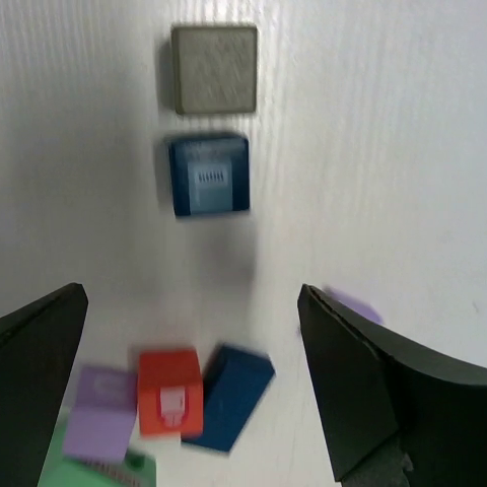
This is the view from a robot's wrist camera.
Input: If the purple cube seen at <102, 415> slid straight away from the gripper, which way would it move across this image, right or left?
Output: Left.
Input: Which word wrongly describes where the purple cube seen at <102, 415> is relative to the long dark blue block seen at <238, 375>, right or left?
Output: Right.
Input: Suppose the long dark blue block seen at <238, 375> got nudged directly toward the green block seen at <62, 472>. Would it move to the left or right in the image?
Output: Left.
Input: To get the green block seen at <62, 472> more centred, should the arm rotate the camera a bit left?
Output: Yes.
